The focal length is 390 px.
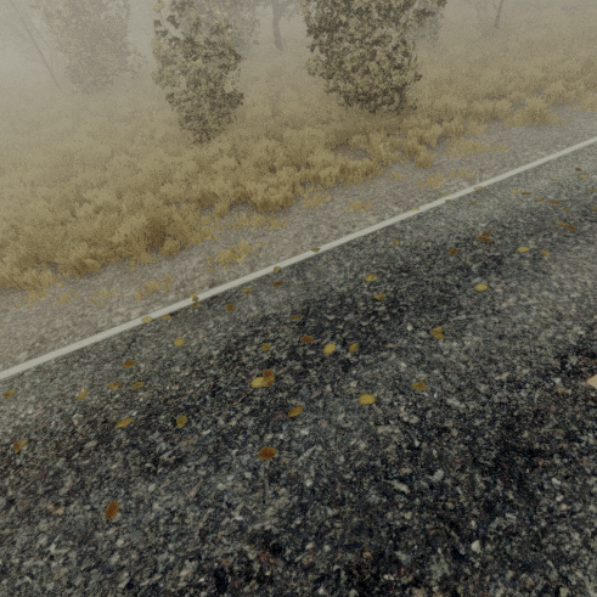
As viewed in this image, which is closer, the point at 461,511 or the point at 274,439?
the point at 461,511

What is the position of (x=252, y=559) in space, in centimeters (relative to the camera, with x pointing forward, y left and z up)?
(283, 33, -187)

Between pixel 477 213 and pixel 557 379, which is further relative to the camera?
pixel 477 213

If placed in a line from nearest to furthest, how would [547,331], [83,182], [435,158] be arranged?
[547,331] < [435,158] < [83,182]

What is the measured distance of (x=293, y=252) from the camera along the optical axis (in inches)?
241

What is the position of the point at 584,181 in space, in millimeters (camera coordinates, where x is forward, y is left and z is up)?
(6101, -4635, 1894)

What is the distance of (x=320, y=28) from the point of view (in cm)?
809

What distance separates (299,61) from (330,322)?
16123 millimetres

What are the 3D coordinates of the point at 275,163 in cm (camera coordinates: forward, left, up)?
(860, 50, 299)

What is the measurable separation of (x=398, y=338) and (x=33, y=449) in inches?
149

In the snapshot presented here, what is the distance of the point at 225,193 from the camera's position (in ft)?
24.8

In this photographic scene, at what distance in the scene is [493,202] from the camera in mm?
6077

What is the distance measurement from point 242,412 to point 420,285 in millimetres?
2623

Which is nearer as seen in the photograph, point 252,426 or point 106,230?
point 252,426

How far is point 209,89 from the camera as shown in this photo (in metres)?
9.47

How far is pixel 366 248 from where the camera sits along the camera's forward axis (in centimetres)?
566

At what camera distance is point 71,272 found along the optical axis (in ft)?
21.1

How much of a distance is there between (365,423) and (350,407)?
21 cm

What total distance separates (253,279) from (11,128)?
14.2 meters

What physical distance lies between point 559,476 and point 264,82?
50.9ft

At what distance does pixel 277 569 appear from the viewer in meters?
2.75

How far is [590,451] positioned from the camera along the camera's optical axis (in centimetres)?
299

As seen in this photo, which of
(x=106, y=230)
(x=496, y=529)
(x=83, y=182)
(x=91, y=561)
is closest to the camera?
(x=496, y=529)
